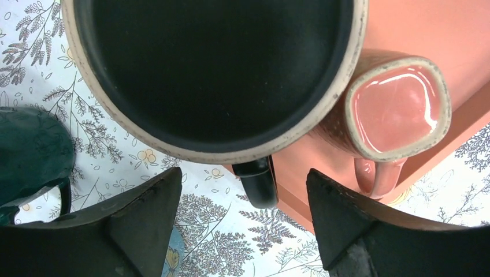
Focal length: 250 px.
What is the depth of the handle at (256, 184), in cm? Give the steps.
Actual size ≈ 1.6 cm
Edges: (243, 188), (275, 180)
Apparent size = sqrt((275 - 243)^2 + (188 - 180)^2) = 33 px
Depth = focal length * actual size / apparent size = 250 * 1.6 / 33 = 12.1 cm
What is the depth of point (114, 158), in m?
0.239
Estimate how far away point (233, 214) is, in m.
0.244
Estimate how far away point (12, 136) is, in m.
0.187
